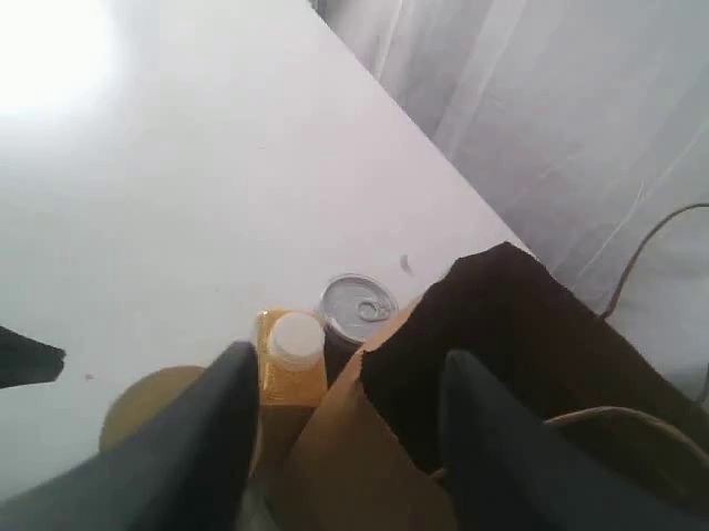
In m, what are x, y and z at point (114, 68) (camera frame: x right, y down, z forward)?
(-0.352, -0.256, 0.812)

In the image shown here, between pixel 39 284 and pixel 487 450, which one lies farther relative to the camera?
pixel 39 284

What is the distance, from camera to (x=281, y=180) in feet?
2.423

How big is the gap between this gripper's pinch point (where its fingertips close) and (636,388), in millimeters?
277

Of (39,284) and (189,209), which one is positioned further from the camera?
(189,209)

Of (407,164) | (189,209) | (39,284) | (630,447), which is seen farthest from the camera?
(407,164)

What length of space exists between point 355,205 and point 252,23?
1.571 ft

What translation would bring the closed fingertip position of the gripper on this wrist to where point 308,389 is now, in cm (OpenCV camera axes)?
(-3.2, 7.6, 27.6)

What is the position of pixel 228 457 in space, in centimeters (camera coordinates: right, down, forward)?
(-2.0, 3.5, 8.9)

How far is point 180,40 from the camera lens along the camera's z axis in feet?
2.981

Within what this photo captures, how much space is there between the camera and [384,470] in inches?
11.62

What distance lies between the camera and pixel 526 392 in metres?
0.396

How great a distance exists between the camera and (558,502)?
6.5 centimetres

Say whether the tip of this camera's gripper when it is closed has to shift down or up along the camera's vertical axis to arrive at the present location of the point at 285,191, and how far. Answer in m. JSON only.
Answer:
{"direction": "up", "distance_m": 0.098}

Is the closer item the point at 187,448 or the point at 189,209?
the point at 187,448

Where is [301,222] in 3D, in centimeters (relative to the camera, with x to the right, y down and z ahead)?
(-6.6, -2.4, 69.3)

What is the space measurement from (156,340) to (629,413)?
0.411 m

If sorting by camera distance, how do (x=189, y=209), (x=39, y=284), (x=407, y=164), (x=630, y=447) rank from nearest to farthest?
(x=630, y=447), (x=39, y=284), (x=189, y=209), (x=407, y=164)

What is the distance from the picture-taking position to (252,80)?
886mm

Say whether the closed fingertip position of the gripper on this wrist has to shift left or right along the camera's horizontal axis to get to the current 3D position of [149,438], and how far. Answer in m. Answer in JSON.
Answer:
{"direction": "left", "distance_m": 0.028}

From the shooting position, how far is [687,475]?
319mm

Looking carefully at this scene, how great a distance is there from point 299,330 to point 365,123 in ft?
1.816

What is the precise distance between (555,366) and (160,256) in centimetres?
42.4

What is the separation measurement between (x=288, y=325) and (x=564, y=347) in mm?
191

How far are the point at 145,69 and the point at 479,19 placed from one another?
0.520 m

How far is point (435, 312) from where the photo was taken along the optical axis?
338 mm

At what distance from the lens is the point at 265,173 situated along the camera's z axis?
740 millimetres
